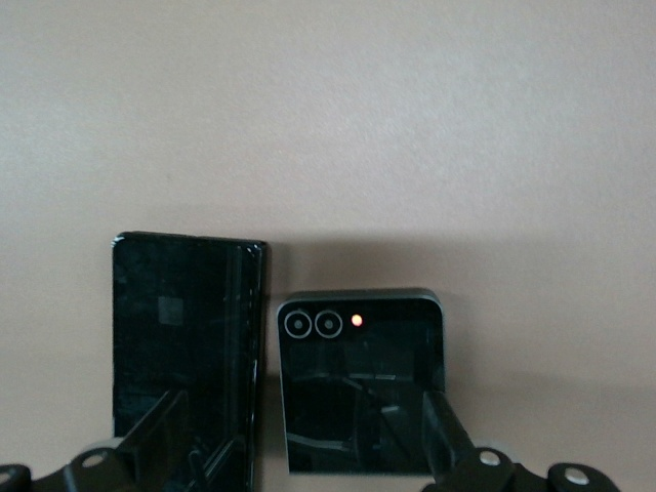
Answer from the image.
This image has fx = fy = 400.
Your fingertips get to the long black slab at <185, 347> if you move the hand 6 centimeters to the left, 2 centimeters up and 2 centimeters forward.
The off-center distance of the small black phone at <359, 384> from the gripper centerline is 2 centimeters to the right.
